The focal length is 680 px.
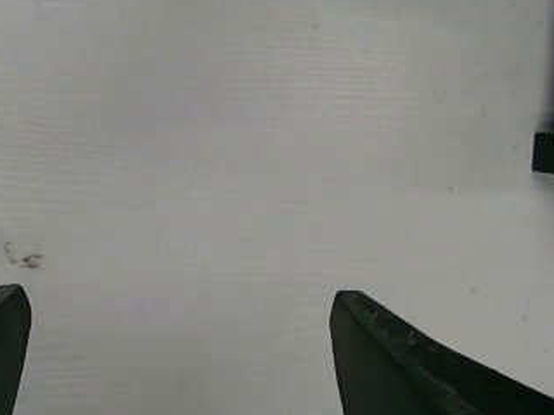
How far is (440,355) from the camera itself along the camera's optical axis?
0.10 meters

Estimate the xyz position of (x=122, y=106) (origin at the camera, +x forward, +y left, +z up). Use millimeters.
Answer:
(273, 64, 41)

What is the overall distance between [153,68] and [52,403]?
0.15 metres

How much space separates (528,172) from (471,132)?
0.04 meters

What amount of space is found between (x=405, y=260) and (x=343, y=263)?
0.105 ft

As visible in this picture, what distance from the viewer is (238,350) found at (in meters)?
0.31

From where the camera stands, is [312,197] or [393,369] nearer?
[393,369]

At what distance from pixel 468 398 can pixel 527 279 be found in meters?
0.28

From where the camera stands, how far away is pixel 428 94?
31.9 cm

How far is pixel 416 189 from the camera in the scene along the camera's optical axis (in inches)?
12.77

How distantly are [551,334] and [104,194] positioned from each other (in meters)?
0.24

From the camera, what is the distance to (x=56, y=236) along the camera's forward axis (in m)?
0.27

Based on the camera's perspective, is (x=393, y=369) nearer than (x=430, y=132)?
Yes

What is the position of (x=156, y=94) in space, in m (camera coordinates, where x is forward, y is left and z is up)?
(0.277, 0.050, 0.047)

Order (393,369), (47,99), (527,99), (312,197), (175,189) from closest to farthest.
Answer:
(393,369) < (47,99) < (175,189) < (312,197) < (527,99)

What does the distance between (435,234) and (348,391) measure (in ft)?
0.67

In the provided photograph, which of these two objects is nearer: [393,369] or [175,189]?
[393,369]

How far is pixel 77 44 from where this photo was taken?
26.3cm

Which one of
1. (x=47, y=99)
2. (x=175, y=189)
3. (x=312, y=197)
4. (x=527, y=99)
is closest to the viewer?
(x=47, y=99)

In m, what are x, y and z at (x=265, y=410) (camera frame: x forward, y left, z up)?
(0.315, 0.006, -0.095)

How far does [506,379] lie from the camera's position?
0.319ft

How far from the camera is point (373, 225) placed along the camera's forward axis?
319 mm

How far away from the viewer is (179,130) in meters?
0.28
